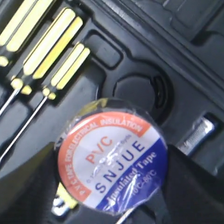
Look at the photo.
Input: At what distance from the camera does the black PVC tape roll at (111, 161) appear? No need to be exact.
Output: Around 4 inches.
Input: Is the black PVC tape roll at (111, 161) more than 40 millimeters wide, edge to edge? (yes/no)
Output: Yes.
